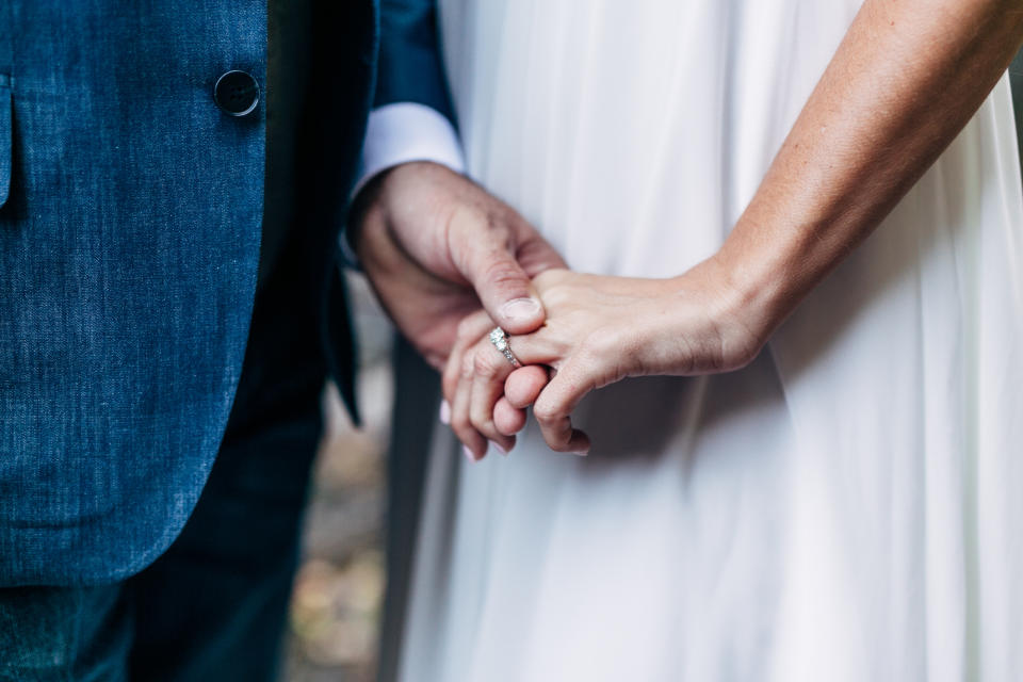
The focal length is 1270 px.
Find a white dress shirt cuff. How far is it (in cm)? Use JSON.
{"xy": [405, 145], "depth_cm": 63.7}
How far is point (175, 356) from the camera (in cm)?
54.8
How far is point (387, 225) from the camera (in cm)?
64.8
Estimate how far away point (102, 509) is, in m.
0.545
